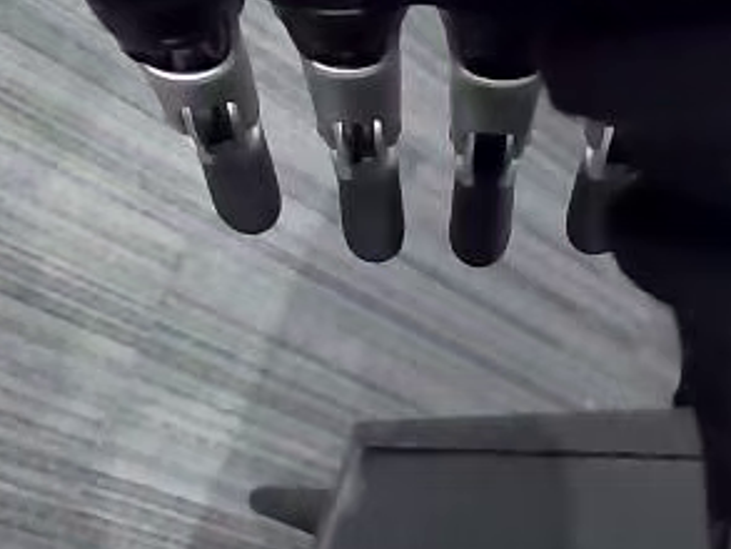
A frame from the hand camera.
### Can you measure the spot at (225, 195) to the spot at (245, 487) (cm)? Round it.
55 cm

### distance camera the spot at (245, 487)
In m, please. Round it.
0.69 m

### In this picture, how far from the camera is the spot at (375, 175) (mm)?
186 mm

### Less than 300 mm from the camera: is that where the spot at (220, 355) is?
no

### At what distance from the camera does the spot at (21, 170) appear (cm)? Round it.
67 cm

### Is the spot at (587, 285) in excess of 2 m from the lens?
no

